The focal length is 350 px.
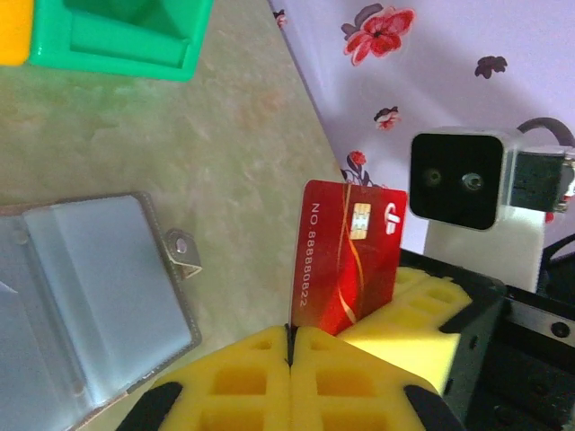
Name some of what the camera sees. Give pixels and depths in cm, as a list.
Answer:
- red credit card (346,256): 10.0 cm
- card holder (100,286): 17.6 cm

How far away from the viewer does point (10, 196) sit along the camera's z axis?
164mm

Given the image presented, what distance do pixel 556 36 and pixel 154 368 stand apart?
635mm

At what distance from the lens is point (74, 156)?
198 millimetres

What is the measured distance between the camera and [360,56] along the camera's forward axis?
59.9 centimetres

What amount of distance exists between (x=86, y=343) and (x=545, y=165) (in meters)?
0.21

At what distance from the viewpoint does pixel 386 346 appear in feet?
0.34

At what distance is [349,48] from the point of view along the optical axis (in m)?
0.60

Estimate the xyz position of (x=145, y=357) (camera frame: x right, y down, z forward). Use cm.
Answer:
(-7.5, 7.5, 18.4)

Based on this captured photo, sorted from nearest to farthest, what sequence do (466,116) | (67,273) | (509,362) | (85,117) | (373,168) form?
(509,362) < (67,273) < (85,117) < (466,116) < (373,168)

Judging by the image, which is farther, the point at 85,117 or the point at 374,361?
the point at 85,117

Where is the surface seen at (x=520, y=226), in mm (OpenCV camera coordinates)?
(102, 5, 153)

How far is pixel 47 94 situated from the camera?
197 mm

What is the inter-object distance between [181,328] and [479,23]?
1.926ft

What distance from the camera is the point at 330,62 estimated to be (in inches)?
24.43

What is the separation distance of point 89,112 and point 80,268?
103mm

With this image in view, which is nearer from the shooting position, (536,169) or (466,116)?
(536,169)

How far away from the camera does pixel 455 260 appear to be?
17.1 cm
